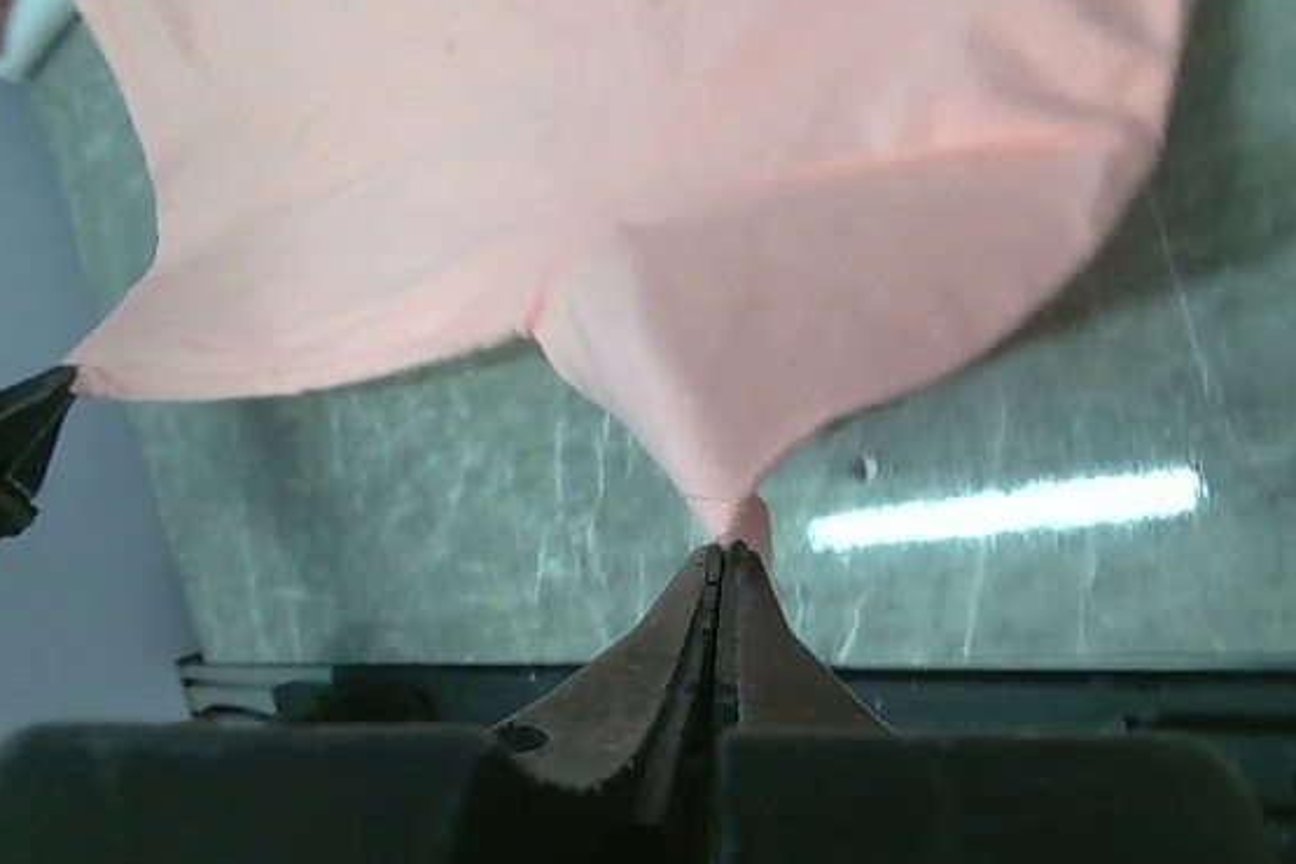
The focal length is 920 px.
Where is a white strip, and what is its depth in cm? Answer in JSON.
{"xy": [1138, 496], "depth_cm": 27.2}
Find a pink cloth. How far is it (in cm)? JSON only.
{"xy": [757, 155], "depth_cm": 31.9}
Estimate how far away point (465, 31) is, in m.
0.392
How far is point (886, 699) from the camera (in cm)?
34.2
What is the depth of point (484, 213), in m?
0.408
